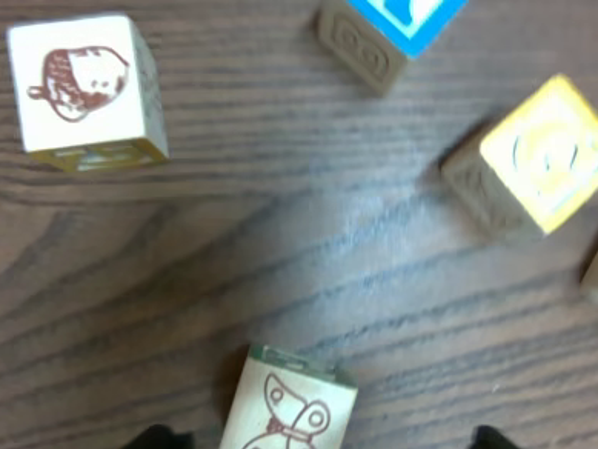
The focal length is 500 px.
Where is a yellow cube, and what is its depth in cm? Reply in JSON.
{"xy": [555, 146], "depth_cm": 12.8}
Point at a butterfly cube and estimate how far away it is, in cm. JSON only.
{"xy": [285, 426], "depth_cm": 12.5}
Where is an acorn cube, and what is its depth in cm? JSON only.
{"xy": [82, 85], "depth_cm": 12.0}
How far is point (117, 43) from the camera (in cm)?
12.1
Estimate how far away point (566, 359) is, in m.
0.162
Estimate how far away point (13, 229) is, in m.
0.149
